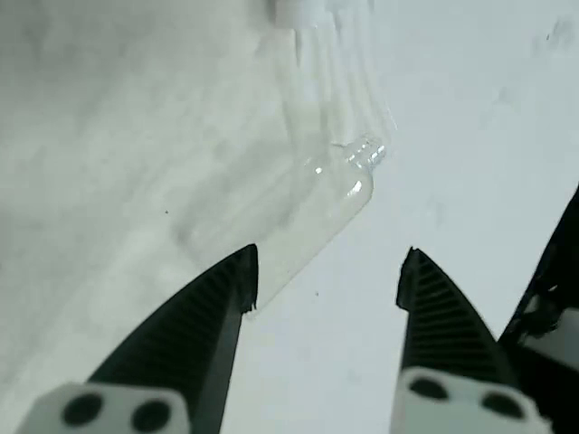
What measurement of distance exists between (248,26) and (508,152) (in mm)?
261

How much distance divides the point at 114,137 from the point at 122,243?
0.048 metres

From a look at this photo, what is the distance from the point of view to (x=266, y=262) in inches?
9.29

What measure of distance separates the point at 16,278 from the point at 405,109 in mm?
232

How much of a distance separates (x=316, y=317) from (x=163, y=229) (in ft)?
0.382

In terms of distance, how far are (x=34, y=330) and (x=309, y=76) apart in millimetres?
182

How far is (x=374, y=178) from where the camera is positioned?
26.6cm

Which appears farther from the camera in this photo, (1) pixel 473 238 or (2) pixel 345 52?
(1) pixel 473 238

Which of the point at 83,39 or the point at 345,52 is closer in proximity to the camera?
the point at 83,39

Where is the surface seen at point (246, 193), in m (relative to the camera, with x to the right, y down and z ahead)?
(-0.027, -0.013, 0.219)

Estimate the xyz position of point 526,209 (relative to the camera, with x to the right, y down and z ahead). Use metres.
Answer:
(0.221, -0.008, 0.394)

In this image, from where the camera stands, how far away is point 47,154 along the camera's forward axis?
6.51 inches

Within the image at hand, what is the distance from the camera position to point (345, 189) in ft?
0.839

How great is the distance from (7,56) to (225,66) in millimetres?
87

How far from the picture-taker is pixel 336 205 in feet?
0.838

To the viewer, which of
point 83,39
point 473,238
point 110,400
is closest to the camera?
point 110,400

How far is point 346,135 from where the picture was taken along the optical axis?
0.248 metres

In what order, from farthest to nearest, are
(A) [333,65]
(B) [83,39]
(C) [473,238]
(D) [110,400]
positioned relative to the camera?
(C) [473,238] → (A) [333,65] → (B) [83,39] → (D) [110,400]

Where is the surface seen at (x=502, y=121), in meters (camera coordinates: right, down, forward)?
(0.169, -0.079, 0.337)

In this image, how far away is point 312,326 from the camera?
26.1 centimetres

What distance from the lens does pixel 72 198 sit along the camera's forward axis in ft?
0.571

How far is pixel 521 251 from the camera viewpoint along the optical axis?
406 mm

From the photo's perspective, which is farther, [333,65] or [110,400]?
[333,65]
